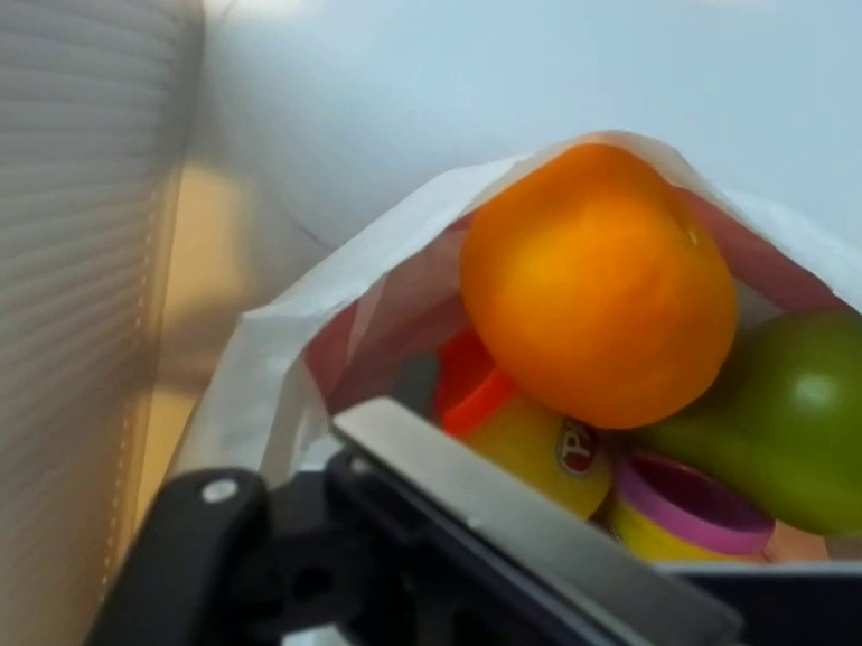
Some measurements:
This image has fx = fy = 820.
Is the breadth of the orange smaller than 13 centimeters?
(a) No
(b) Yes
=> (b)
